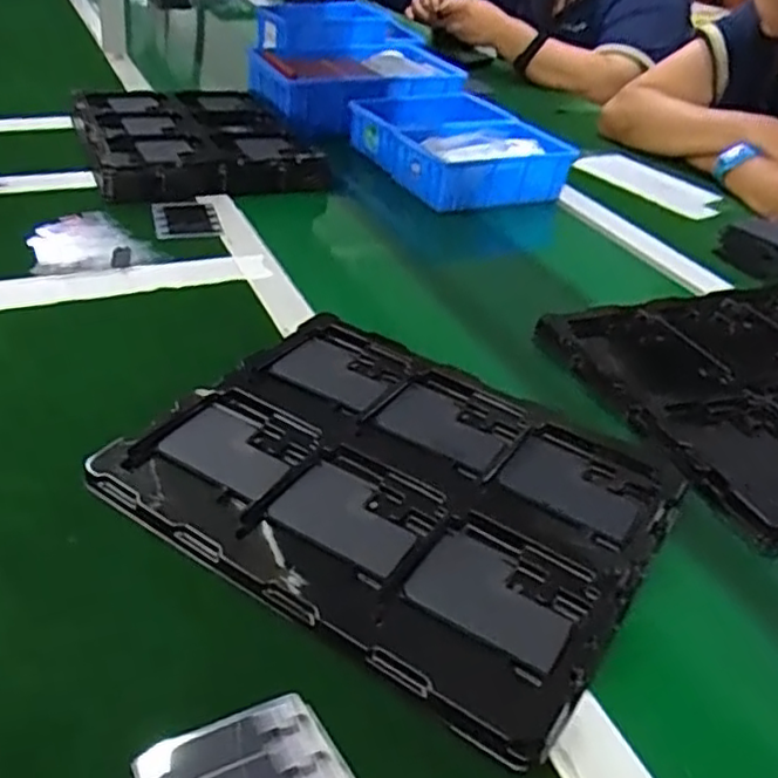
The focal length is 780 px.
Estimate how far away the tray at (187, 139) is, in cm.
101.6
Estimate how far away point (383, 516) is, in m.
0.528
